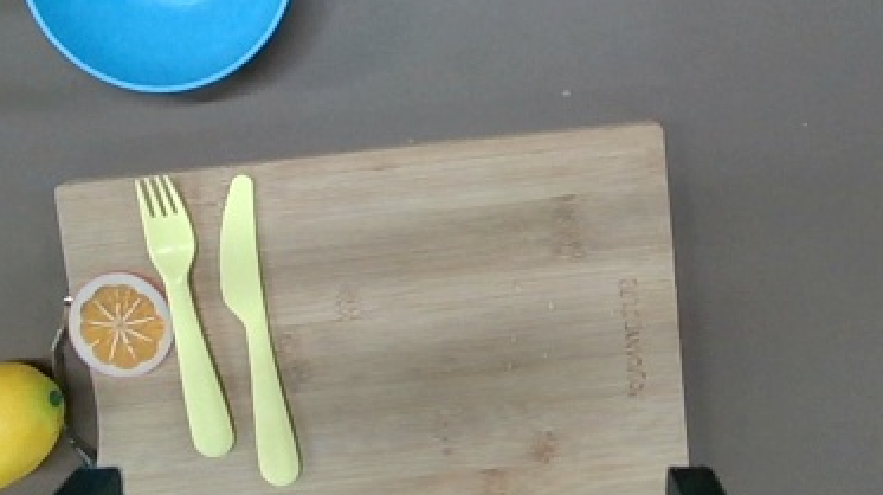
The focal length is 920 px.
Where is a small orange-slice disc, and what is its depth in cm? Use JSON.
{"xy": [119, 313], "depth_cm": 49.4}
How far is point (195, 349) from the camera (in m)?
0.495
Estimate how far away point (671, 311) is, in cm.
50.4
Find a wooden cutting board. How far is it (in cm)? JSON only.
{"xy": [477, 313], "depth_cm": 50.1}
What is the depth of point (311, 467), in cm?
50.9
